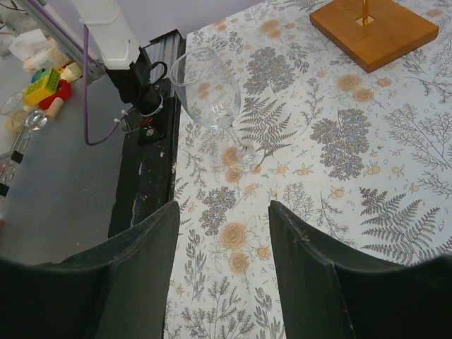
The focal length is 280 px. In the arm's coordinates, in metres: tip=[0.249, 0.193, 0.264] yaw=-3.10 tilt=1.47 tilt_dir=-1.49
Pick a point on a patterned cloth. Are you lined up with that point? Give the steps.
Patterned cloth: at (357, 144)
Where the gripper would land if lowered vertically: (298, 293)
Offset right in the picture ≈ 0.115 m
Offset up in the picture ≈ 0.199 m
Picture right, in the arm's axes = (cos(yaw), sin(yaw)) = (cos(-3.10), sin(-3.10)) = (-0.999, -0.042)
Picture up, in the arm's axes = (-sin(yaw), cos(yaw)) = (0.042, -0.999)
Move = offset right * picture right + offset up * picture up = 0.115 * (-0.999, -0.042) + 0.199 * (0.042, -0.999) = (-0.107, -0.204) m
New position = tip + move = (0.249, 0.193) + (-0.107, -0.204) = (0.142, -0.011) m
Distance to move = sqrt((-0.107)^2 + (-0.204)^2) = 0.230 m
Lined up (within 0.02 m)? 0.230 >= 0.02, so no
